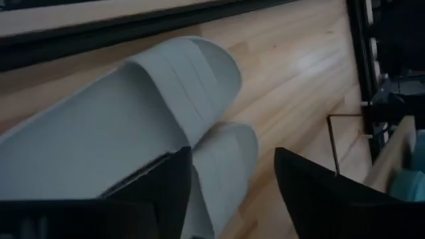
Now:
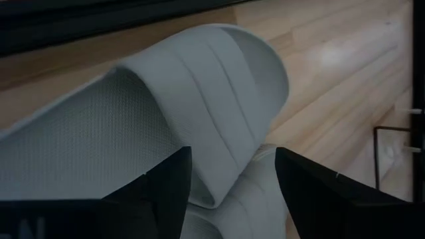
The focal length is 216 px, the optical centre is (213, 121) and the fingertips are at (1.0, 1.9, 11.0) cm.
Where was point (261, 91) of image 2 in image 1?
[221, 83]
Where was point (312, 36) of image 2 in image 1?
[263, 44]
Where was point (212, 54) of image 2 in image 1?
[184, 55]
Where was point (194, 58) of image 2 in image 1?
[174, 59]
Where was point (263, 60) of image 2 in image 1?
[221, 61]
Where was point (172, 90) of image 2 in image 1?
[163, 77]
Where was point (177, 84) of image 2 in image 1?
[166, 74]
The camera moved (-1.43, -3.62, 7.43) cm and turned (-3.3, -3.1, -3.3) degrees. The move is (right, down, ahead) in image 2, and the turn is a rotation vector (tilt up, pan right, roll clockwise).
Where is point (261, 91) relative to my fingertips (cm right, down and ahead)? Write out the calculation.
Same point in image 1: (221, 83)
Lens distortion: small
Corrected for the turn = (221, 83) rotated by (3.3, 3.1, 3.3) degrees = (235, 71)
Parallax in x = 235 - 261 = -26 px
Pixels from centre = 235 - 213 = 22 px
Depth = (focal length × move right - pixels from centre × move ahead) / parallax = (216 × (-1.43) - 22 × 7.43) / (-26) = (-308.88 - 163.46) / (-26) = -472.34 / (-26) = 18.2 cm
Right of the camera = (x - centre x) × depth / focal length = (261 - 213) × 18.2 / 216 = 4.0 cm
Down from the camera = (y - centre y) × depth / focal length = (91 - 121) × 18.2 / 216 = -2.5 cm
Offset = (right, down, depth) - fingertips = (4.0, -2.5, 18.2) - (1.0, 1.9, 11.0) = (3.0, -4.4, 7.2) cm
Would the fingertips close on that exact spot? no
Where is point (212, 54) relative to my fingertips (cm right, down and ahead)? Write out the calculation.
Same point in image 1: (184, 55)
Lens distortion: small
Corrected for the turn = (184, 55) rotated by (3.3, 3.1, 3.3) degrees = (200, 40)
Parallax in y = 40 - 54 = -14 px
Pixels from centre = 40 - 121 = -81 px
Depth = (focal length × move down - pixels from centre × move ahead) / parallax = (216 × (-3.62) - (-81) × 7.43) / (-14) = (-781.92 - (-601.83)) / (-14) = -180.09 / (-14) = 12.9 cm
Right of the camera = (x - centre x) × depth / focal length = (212 - 213) × 12.9 / 216 = -0.1 cm
Down from the camera = (y - centre y) × depth / focal length = (54 - 121) × 12.9 / 216 = -4.0 cm
Offset = (right, down, depth) - fingertips = (-0.1, -4.0, 12.9) - (1.0, 1.9, 11.0) = (-1.1, -5.9, 1.9) cm
Would the fingertips close on that exact spot? no
